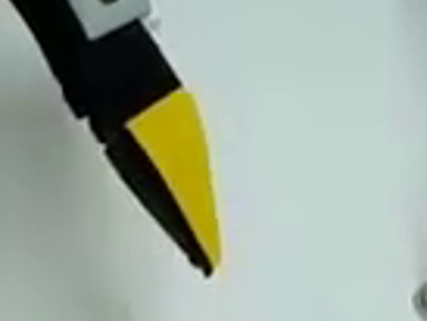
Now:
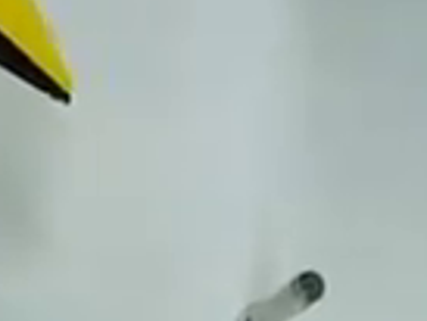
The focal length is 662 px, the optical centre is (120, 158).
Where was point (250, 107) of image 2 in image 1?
[386, 106]
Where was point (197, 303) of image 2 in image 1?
[372, 290]
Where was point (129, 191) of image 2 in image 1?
[292, 189]
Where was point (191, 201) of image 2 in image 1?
[350, 194]
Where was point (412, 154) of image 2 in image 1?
out of view
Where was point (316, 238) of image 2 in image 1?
out of view
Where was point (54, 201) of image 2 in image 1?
[223, 202]
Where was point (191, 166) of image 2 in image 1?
[344, 163]
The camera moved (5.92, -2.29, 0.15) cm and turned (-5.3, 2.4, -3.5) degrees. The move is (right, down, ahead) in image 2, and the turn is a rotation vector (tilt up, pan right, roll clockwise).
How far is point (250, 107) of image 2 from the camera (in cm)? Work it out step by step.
Same point in image 1: (386, 106)
Lens distortion: too large to triangulate
Depth: about 31.2 cm
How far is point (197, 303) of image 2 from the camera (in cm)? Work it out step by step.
Same point in image 1: (372, 290)
Lens distortion: too large to triangulate
Depth: about 26.5 cm
